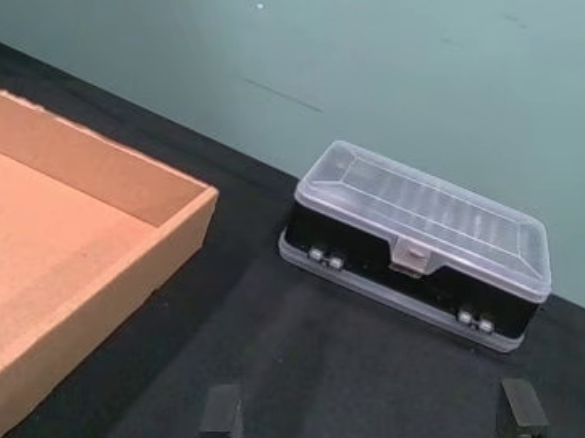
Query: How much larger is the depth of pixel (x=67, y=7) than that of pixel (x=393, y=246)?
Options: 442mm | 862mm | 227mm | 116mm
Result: 442mm
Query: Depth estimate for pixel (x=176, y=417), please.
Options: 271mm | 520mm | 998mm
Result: 271mm
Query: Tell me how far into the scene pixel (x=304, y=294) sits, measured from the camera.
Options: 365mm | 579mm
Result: 365mm
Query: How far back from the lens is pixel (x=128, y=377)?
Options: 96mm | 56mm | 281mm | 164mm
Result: 281mm
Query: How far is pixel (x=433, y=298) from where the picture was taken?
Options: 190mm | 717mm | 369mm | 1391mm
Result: 369mm
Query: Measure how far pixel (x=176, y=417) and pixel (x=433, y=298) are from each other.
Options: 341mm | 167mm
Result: 167mm
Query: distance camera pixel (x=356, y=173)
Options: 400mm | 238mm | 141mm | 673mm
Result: 400mm
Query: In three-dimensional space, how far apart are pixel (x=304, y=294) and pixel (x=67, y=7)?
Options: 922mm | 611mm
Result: 611mm
